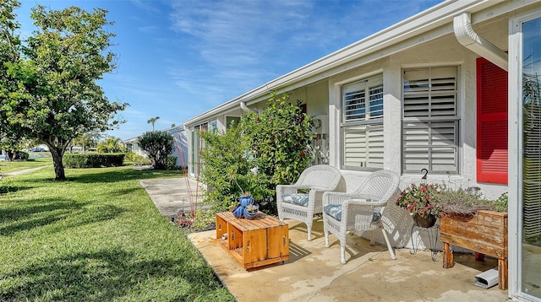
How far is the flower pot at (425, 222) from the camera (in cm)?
352.1
